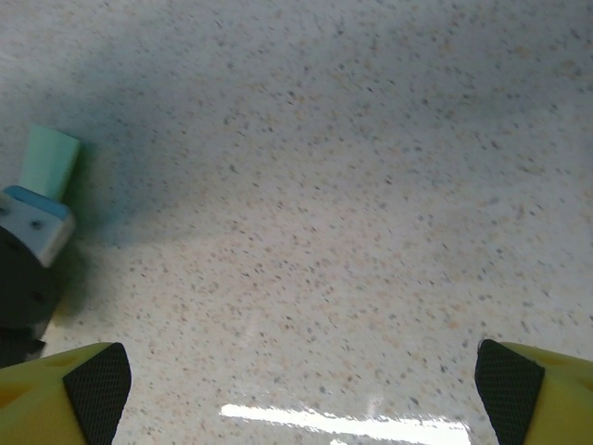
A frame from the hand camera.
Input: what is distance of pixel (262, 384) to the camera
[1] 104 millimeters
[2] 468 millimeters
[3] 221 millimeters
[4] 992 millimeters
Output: [3] 221 millimeters
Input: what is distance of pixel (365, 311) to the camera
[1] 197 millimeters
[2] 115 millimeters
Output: [1] 197 millimeters
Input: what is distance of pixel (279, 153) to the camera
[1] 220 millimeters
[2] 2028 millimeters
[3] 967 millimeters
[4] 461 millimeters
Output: [1] 220 millimeters
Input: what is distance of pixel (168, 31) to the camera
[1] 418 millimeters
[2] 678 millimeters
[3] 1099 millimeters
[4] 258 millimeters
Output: [4] 258 millimeters
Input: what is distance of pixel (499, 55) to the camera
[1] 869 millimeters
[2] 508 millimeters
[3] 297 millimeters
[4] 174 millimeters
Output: [4] 174 millimeters
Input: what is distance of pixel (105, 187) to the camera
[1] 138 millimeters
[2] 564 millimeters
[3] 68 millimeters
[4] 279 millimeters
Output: [4] 279 millimeters
